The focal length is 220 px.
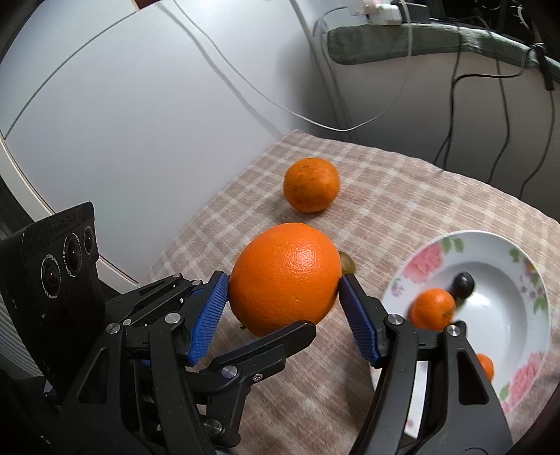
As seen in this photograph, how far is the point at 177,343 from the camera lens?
6.3 centimetres

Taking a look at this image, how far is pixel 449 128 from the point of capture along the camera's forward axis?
27.5 centimetres

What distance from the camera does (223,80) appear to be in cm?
31.7

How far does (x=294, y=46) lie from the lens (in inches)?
14.04

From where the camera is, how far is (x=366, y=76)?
13.69 inches

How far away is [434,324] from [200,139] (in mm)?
405

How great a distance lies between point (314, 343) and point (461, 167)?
417 millimetres

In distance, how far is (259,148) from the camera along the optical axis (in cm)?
42.6

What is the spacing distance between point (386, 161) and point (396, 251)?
147mm

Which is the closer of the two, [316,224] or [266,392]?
[266,392]

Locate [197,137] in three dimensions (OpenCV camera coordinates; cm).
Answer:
(-14.7, -14.6, 33.6)

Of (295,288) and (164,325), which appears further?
(295,288)

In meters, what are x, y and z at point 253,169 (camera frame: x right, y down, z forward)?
(-0.054, -0.098, 0.400)

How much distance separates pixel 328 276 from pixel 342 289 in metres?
0.012

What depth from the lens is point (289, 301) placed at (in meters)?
0.100

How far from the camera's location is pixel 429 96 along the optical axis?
27.0 cm

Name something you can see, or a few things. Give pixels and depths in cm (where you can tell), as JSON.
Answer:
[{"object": "large orange", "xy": [287, 265], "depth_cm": 10.6}, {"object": "dark grape", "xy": [463, 284]}, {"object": "floral plate", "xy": [434, 259], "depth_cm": 14.9}, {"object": "small tangerine", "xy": [432, 308], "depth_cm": 11.7}, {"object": "small brown fruit", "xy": [347, 263], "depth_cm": 18.8}]

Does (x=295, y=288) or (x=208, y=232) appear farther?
(x=208, y=232)
